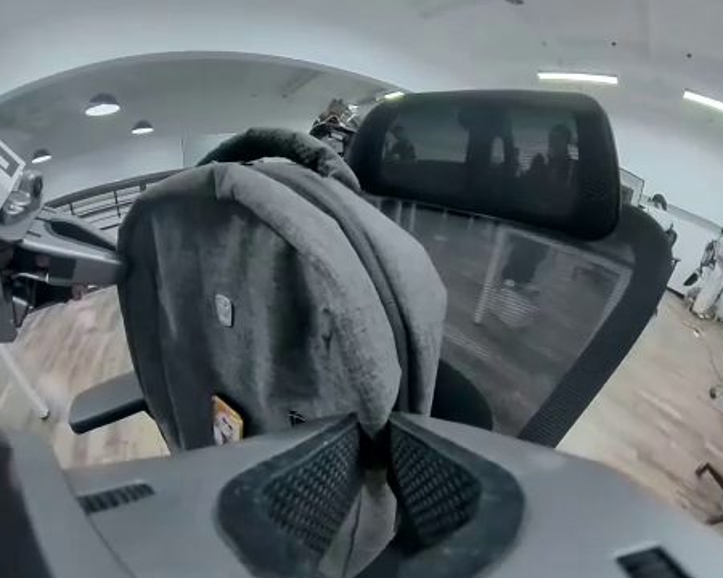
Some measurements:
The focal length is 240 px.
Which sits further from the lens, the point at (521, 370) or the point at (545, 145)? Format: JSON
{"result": "point at (521, 370)"}
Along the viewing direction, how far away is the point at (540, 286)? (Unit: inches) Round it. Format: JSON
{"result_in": 10}
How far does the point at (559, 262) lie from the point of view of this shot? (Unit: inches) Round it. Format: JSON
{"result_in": 10}
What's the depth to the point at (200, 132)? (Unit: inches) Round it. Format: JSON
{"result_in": 212}
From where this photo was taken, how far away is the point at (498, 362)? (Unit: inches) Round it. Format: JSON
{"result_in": 11}
